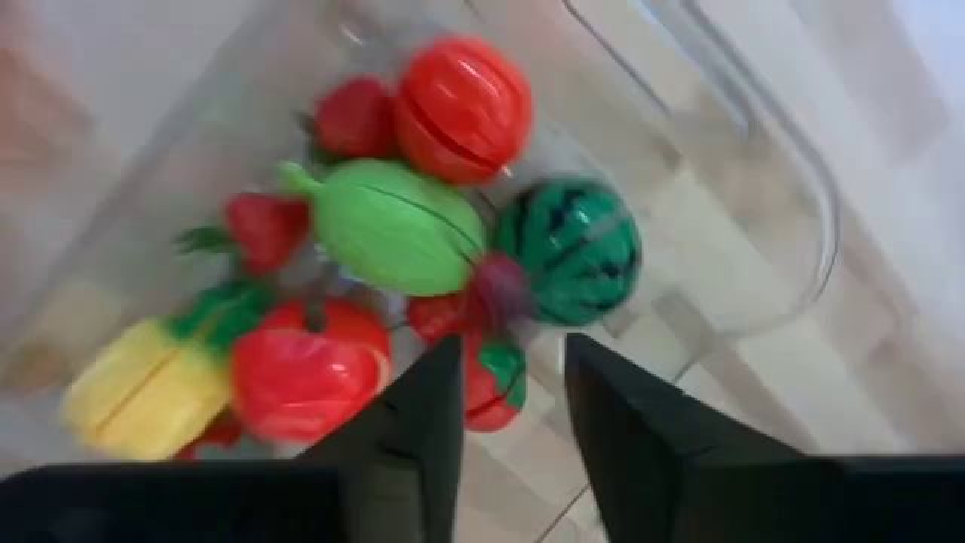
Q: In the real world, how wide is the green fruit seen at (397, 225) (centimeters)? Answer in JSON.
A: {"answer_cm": 4.3}
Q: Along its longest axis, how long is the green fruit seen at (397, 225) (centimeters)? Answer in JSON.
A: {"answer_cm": 7.5}
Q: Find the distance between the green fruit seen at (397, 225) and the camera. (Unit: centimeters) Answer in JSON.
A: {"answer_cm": 17.6}
